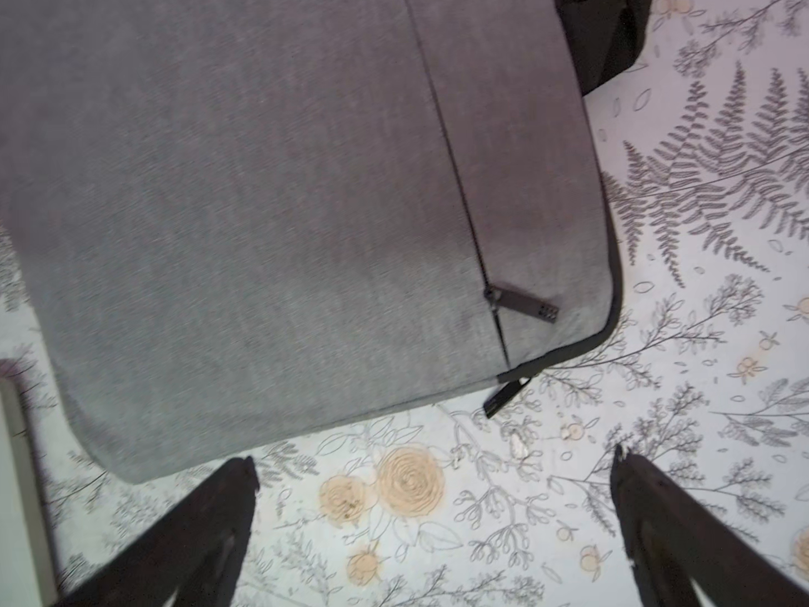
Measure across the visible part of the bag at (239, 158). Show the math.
Physical size ≈ 29.0 cm
Opposite edges: (5, 222), (573, 68)
Size in the image = √((573 − 5)² + (222 − 68)²) = 589 px
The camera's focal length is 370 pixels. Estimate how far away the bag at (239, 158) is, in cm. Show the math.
Distance from the camera = focal length × physical size ÷ size in the image = 370 × 29.0 ÷ 589 = 18.2 cm
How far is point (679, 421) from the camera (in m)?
0.205
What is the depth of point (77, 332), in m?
0.193
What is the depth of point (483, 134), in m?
0.175
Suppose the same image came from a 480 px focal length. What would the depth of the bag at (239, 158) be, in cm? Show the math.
Distance from the camera = focal length × physical size ÷ size in the image = 480 × 29.0 ÷ 589 = 23.6 cm
